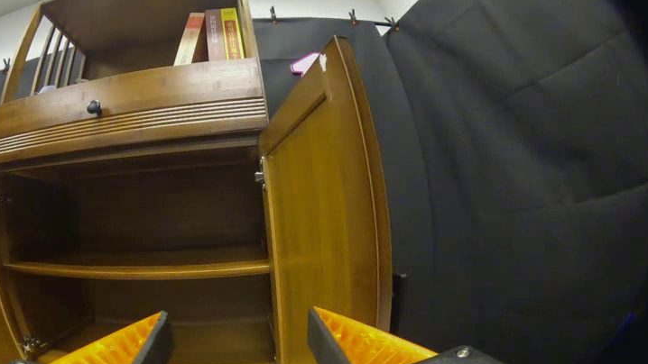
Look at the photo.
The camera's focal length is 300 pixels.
Pick the farther one: the bare shelves at (140, 267) or the dark knob at (94, 108).
The bare shelves
Has the brown wooden shoe cabinet at (131, 109) got more than 0.8 meters of space between it and the camera? (yes/no)
No
Say whether the surface at (359, 232) is located less than 0.13 meters from the camera that shot this. (yes/no)
No
Range to the surface at (26, 301), in m?
Roughly 0.34 meters
I'd like the distance from the camera to the surface at (241, 33). (Unit: m)
Roughly 0.66 meters
Who is nearer to the camera, the surface at (447, 282) or the surface at (205, 221)?
The surface at (205, 221)
Tell me how far into the scene the surface at (218, 221) sits, measured from the camera. (Unit: m)
Roughly 0.77 meters
Where along the depth axis is the surface at (122, 4), counting from the camera, in m?
Roughly 0.56 meters
